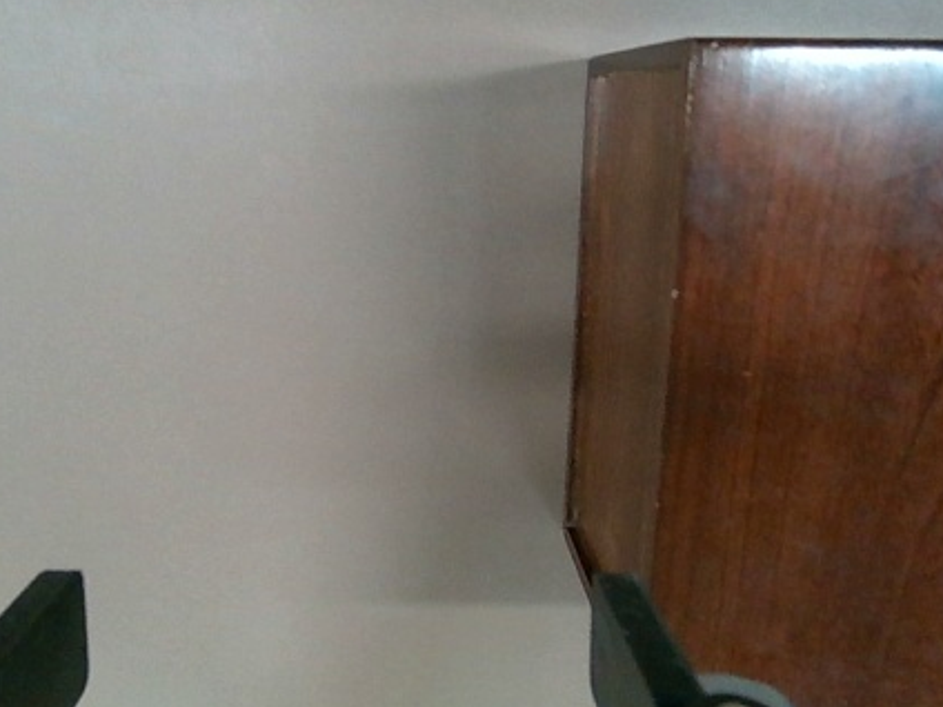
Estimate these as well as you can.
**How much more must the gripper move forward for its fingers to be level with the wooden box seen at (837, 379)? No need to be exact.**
Roughly 24 centimetres.

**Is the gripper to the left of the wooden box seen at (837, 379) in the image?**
Yes.

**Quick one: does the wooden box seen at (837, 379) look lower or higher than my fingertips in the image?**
Higher.

